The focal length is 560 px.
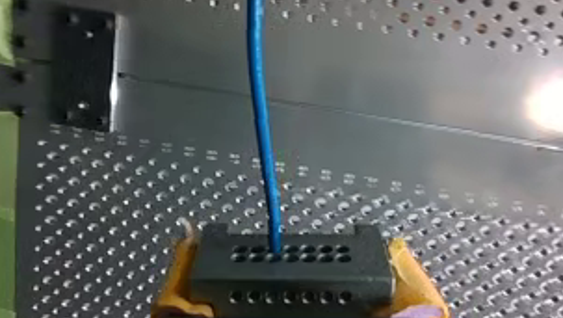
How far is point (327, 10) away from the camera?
0.451 m

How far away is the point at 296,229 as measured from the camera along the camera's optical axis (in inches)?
19.24

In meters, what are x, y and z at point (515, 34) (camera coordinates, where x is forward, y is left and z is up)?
(0.437, -0.180, 0.096)

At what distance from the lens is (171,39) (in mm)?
465

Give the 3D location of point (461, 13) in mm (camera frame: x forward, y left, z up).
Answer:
(438, -139, 112)

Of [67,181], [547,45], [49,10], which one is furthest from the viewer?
[67,181]

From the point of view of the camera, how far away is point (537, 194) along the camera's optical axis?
1.514ft

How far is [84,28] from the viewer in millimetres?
466

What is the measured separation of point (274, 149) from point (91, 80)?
164 millimetres

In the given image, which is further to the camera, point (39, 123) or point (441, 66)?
point (39, 123)

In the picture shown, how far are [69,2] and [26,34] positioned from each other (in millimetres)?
47

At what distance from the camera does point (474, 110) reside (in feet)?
1.485

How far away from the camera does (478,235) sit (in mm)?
474

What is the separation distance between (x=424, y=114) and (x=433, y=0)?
88mm

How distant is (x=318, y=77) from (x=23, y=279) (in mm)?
335

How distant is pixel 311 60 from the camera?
0.457 m

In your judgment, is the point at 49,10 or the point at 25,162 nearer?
the point at 49,10

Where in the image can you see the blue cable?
[259, 80]
